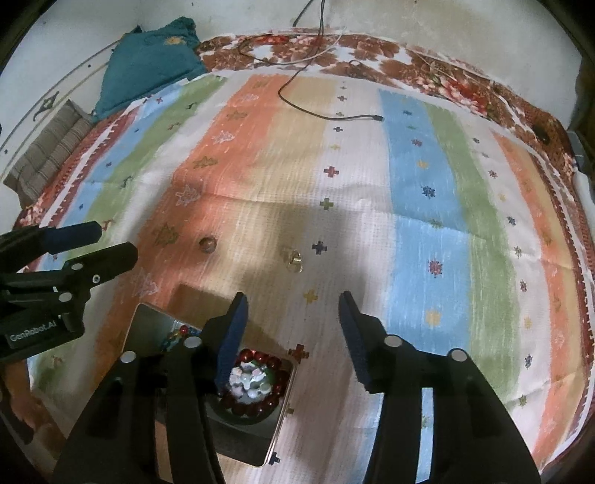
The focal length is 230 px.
How far from the camera would you say the spot at (278, 367) is? Answer in centimetres. Leave out the unit. -> 18.1
Camera distance of the spot at (288, 151)? Answer in centimetres. Leave out the unit. -> 32.0
Camera-to-spot at (480, 314) range? Answer in centimetres. Leave out the unit. -> 20.1
Find the distance between the spot at (106, 235) and the camera. Answer in centimetres. Leave out the unit. -> 26.0
Which one is closer up, the spot at (249, 401) or the spot at (317, 62)? -> spot at (249, 401)
What's the depth to the spot at (246, 258)? Answer in centimetres. Leave out the unit. -> 24.5
How far off is the spot at (106, 235) from the spot at (317, 62)? Answer in centimetres. Leave out the unit. -> 65.5
